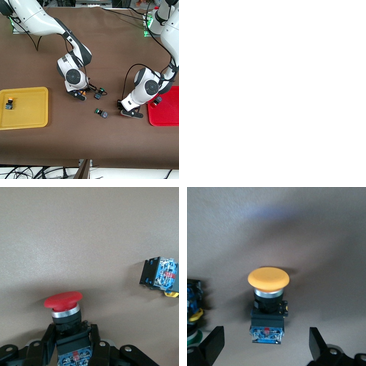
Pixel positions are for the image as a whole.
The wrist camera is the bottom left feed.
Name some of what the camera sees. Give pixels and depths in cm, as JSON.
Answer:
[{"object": "red button", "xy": [63, 301], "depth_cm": 13.5}]

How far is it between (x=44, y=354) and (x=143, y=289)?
0.444 feet

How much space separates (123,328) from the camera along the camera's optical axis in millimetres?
181

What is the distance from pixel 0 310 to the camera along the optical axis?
14.6 cm

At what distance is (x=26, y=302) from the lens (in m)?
0.152

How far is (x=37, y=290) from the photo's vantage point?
15.4cm

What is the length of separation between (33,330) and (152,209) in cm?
20.3

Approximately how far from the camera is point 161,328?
19.4cm

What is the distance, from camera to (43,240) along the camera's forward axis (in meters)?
0.155

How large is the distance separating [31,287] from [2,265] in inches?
1.47

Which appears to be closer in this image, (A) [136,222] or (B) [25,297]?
(B) [25,297]

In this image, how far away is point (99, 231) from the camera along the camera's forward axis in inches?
6.67

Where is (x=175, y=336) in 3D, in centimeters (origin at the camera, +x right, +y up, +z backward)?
(11.5, -8.1, -19.9)

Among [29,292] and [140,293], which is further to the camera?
[140,293]

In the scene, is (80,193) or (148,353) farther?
(148,353)

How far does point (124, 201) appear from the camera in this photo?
17.6 cm

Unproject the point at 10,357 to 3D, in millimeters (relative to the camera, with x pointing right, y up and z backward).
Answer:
(-57, -58, -100)
